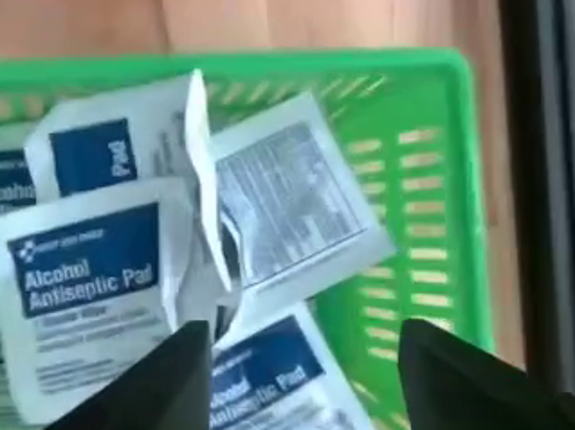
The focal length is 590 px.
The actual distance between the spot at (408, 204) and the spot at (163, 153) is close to 8.1 cm.
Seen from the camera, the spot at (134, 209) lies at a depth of 13.1 cm.
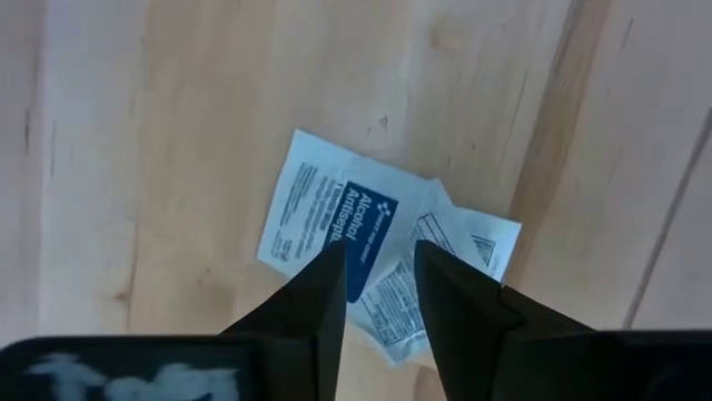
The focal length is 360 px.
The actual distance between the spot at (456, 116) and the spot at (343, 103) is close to 3.6 cm.
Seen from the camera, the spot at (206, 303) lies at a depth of 13.9 cm.
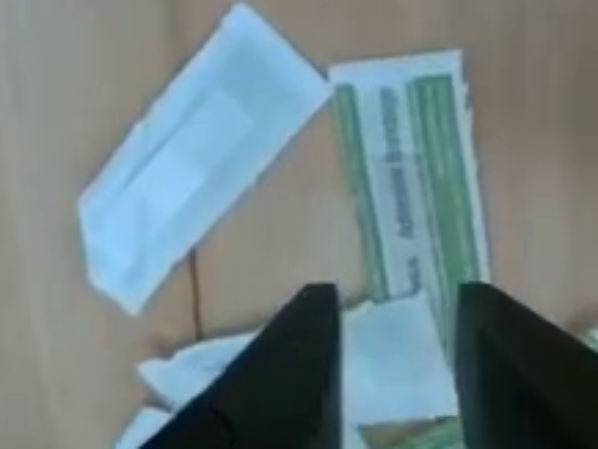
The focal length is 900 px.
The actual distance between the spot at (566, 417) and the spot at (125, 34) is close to 10.9 cm.
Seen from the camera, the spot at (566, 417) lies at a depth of 7.2 cm.
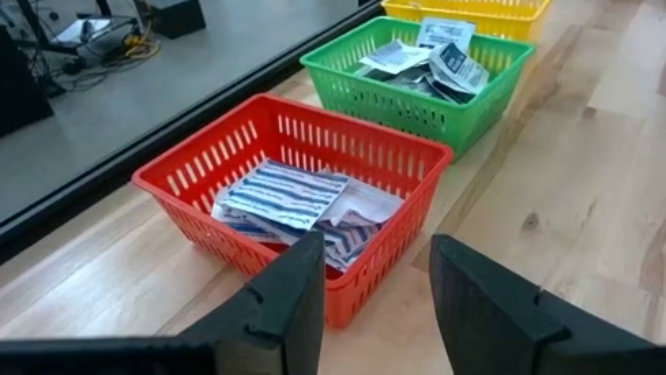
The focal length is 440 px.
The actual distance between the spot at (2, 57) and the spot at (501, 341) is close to 261.2 cm.
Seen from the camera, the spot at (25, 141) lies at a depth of 212.4 cm.
